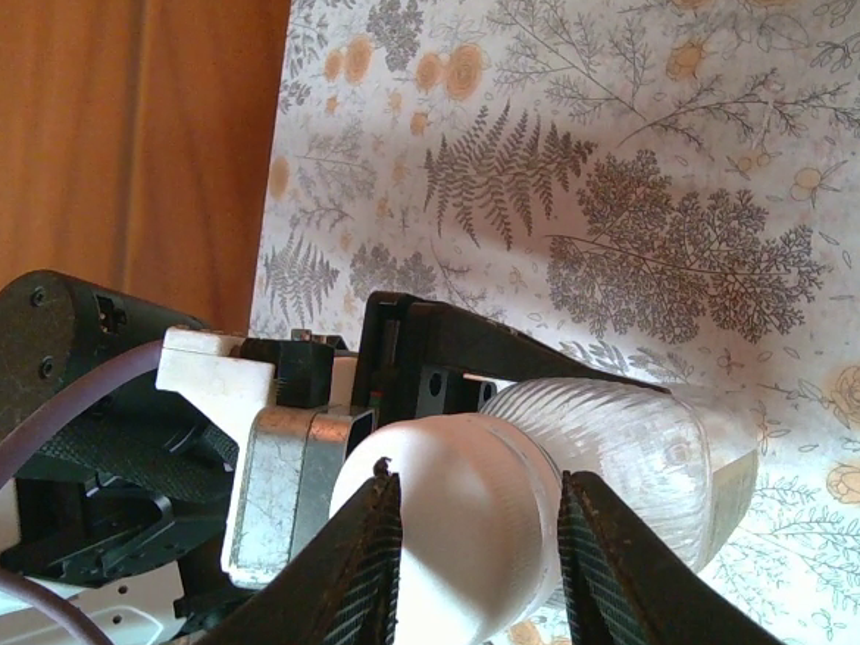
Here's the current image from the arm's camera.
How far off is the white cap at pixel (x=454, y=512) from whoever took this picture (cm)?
9.4 cm
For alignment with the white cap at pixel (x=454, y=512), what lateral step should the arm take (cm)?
0.5 cm left
